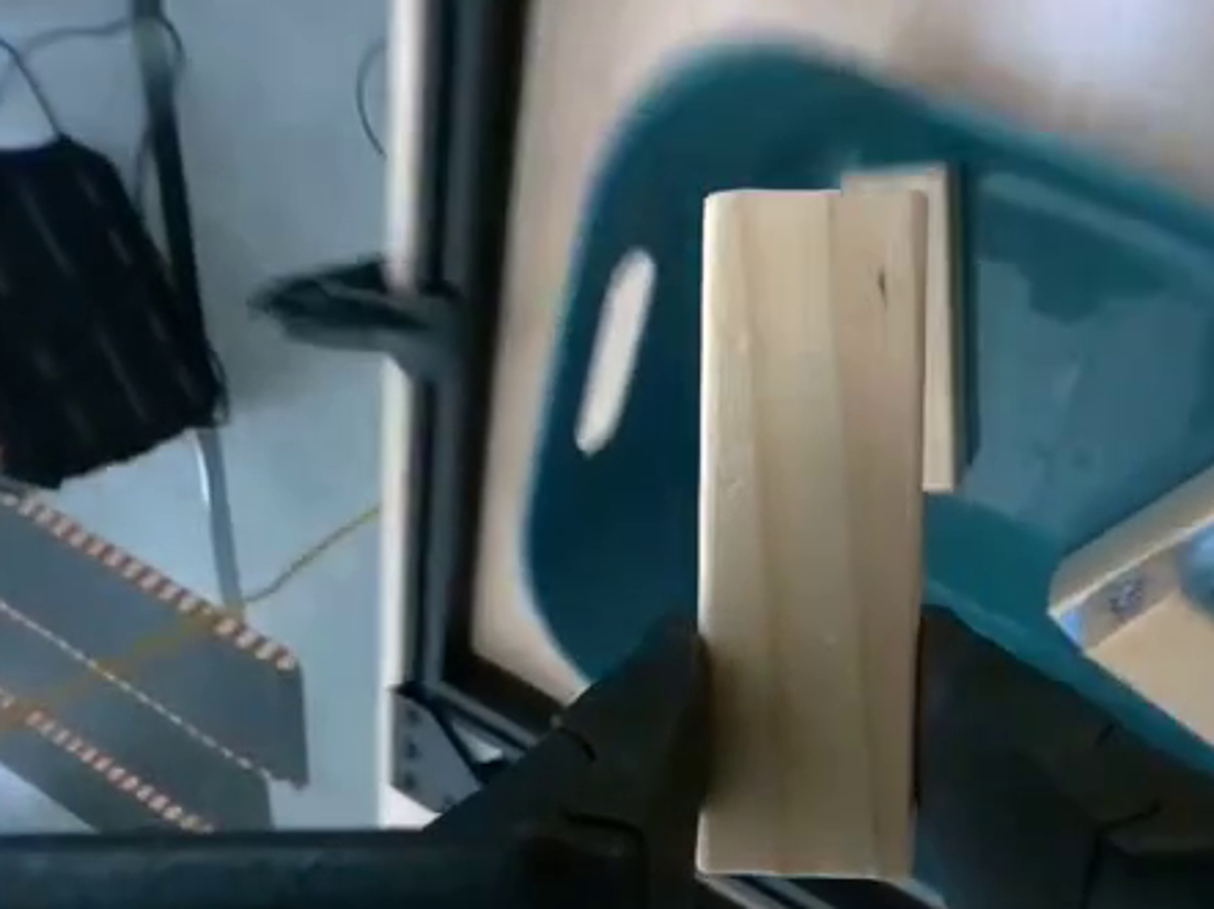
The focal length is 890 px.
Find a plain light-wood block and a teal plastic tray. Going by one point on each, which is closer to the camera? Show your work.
Plain light-wood block: pixel (808, 536), depth ~ 9.7 cm
Teal plastic tray: pixel (1163, 325), depth ~ 19.7 cm
Comparison: 9.7 < 19.7
Closer: plain light-wood block
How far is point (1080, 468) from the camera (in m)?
0.219
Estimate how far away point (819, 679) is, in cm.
9.9
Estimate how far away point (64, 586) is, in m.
2.452
